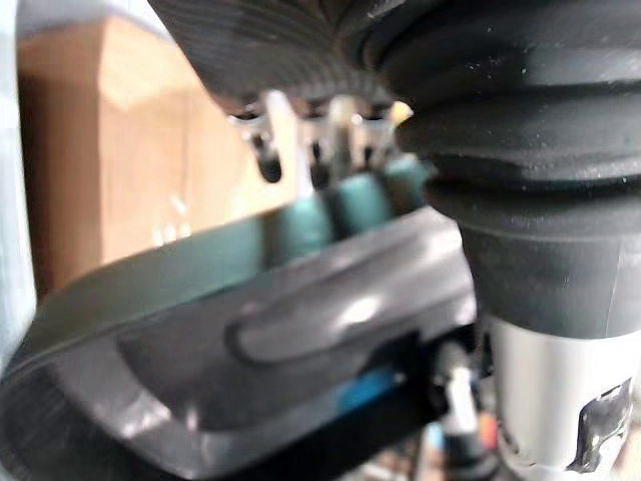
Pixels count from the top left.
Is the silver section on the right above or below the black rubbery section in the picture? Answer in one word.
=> Below
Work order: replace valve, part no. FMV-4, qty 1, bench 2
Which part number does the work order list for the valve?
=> FMV-4
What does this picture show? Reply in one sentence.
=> A blurry close-up of dark, shiny mechanical parts, with a ribbed black sleeve on the right and a tan, box-like object in the background.
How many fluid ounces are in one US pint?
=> 16 fluid ounces
Is the camera more than 3.5 cm away from the surface at column 505, row 394?
=> Yes
For this image, determine the depth of the point near column 251, row 342. Reply in plain English.
=> From the lens, the point near column 251, row 342 is about 14.1 cm away.
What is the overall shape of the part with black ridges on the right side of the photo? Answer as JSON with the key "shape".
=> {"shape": "cylindrical"}
What's the distance to the surface at column 139, row 414 from the camera position? Reply in plain English.
=> The distance between the lens and the surface at column 139, row 414 is 12.8 cm.
